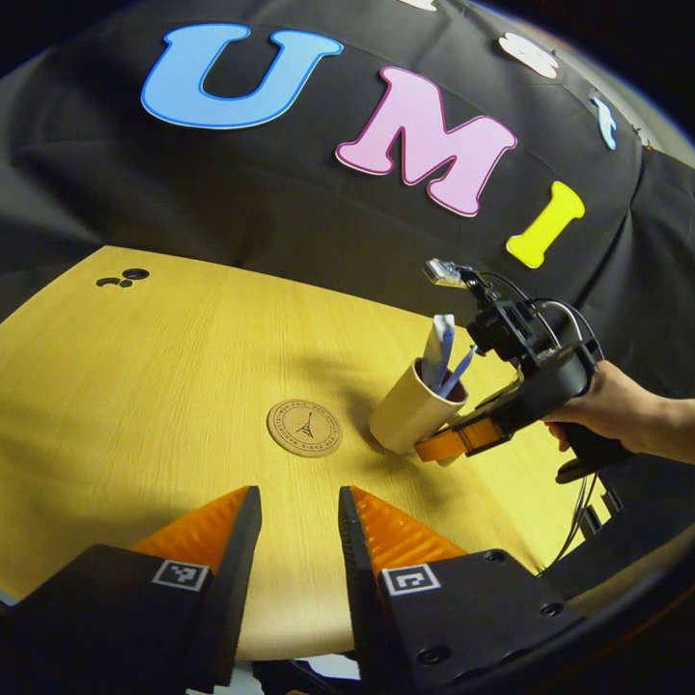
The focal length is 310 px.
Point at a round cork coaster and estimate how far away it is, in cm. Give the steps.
Location: (305, 430)
Endpoints: (267, 416), (340, 440)
Span in pixels = √((340 - 267)² + (440 - 416)²) = 77 px
Real span ≈ 8.6 cm
Distance from the camera = focal length · real span / span in pixels = 310 · 8.6 / 77 = 34.6 cm
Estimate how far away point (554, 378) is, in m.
0.180
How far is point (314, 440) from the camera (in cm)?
32.0
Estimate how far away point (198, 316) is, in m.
0.460
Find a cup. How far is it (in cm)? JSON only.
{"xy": [412, 411], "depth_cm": 30.4}
